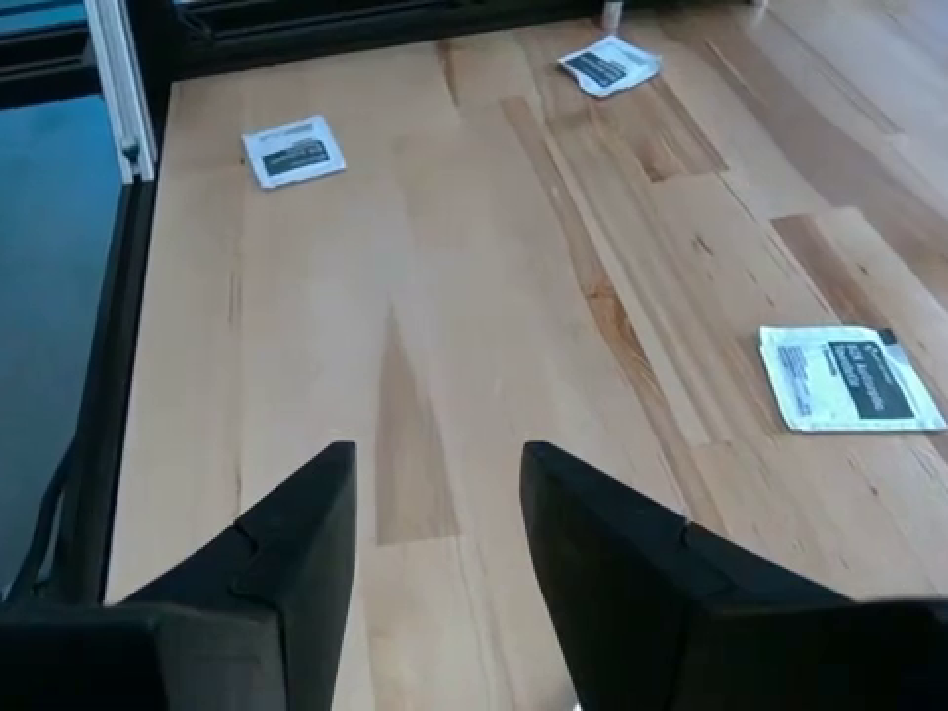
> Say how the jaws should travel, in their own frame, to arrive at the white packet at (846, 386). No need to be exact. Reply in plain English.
Measured from the fingertips in the tool frame, the white packet at (846, 386) lies 17 centimeters to the right, 4 centimeters down and 14 centimeters forward.
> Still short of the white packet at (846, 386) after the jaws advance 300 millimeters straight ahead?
no
